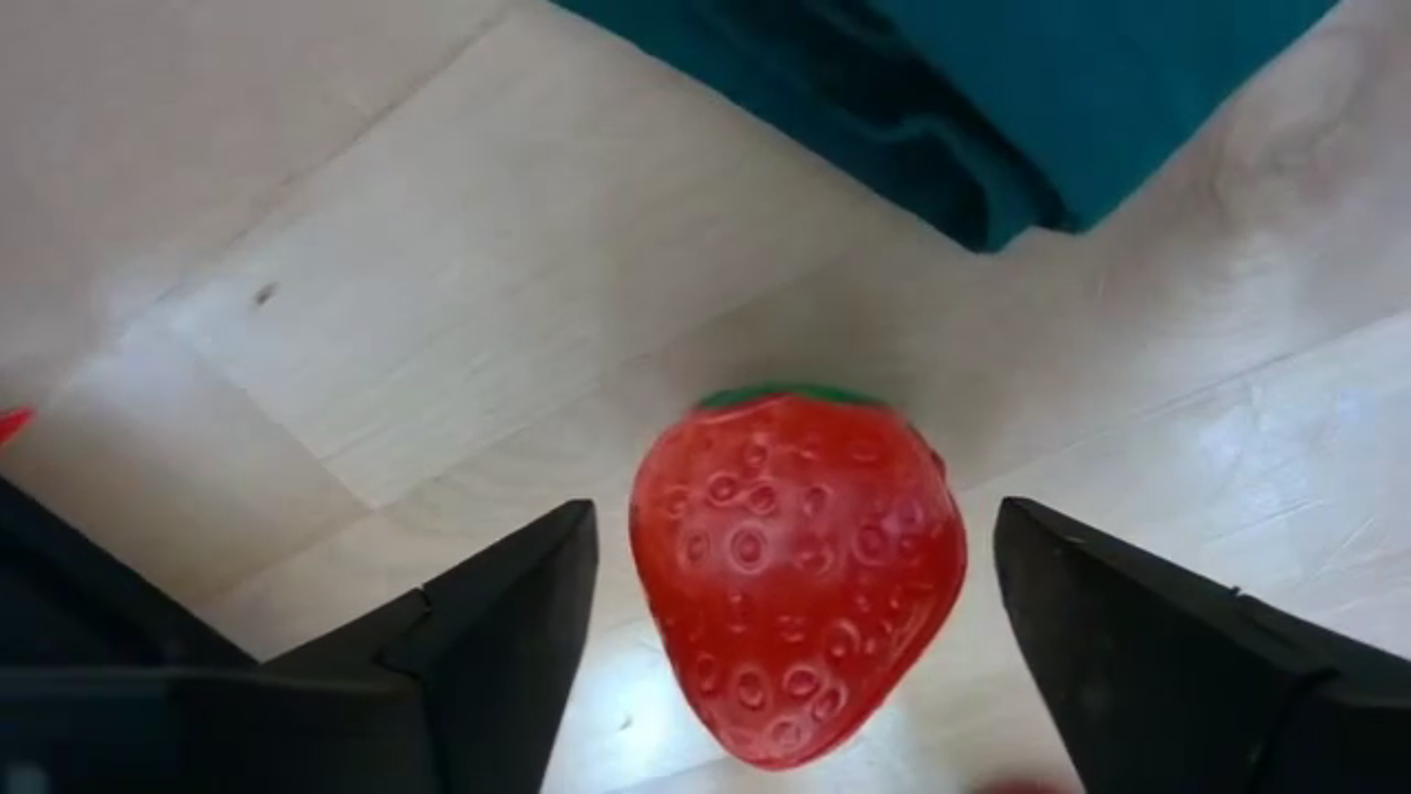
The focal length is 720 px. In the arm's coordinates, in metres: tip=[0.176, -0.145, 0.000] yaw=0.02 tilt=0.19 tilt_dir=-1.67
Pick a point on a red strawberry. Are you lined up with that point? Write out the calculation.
Red strawberry: at (796, 519)
Going straight down, the gripper lands at: (778, 528)
Error right in the picture ≈ 0.001 m
Error up in the picture ≈ 0.018 m
Picture right, in the arm's axes = (cos(yaw), sin(yaw)) = (cos(0.02), sin(0.02)) = (1.000, 0.020)
Picture up, in the arm's axes = (-sin(yaw), cos(yaw)) = (-0.020, 1.000)
Move = error right · picture right + error up · picture up = 0.001 · (1.000, 0.020) + 0.018 · (-0.020, 1.000) = (0.001, 0.018) m
New position = tip + move = (0.176, -0.145) + (0.001, 0.018) = (0.177, -0.127) m
Length of the move = √(0.001² + 0.018²) = 0.018 m
Lined up (within 0.02 m)? 0.018 < 0.02, so yes
